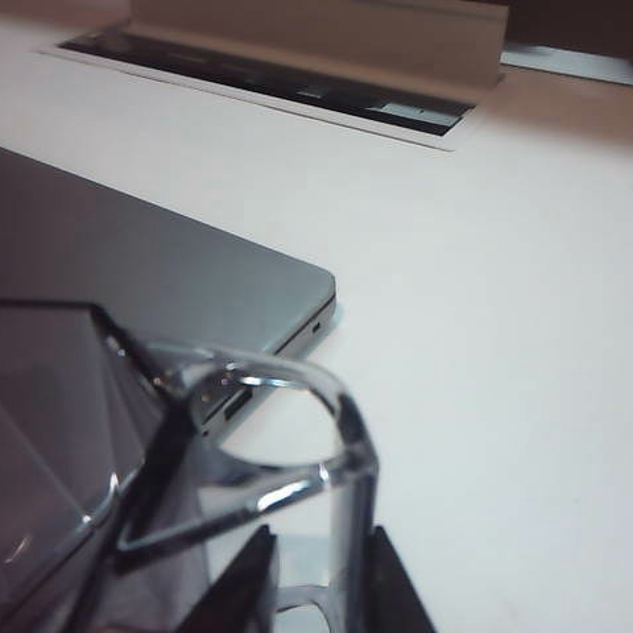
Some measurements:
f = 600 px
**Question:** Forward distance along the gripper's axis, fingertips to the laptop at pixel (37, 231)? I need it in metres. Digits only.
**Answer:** 0.182

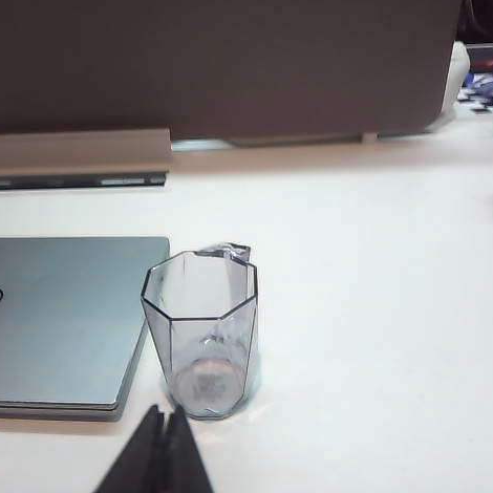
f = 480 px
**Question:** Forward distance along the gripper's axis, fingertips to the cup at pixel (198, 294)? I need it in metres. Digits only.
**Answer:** 0.233

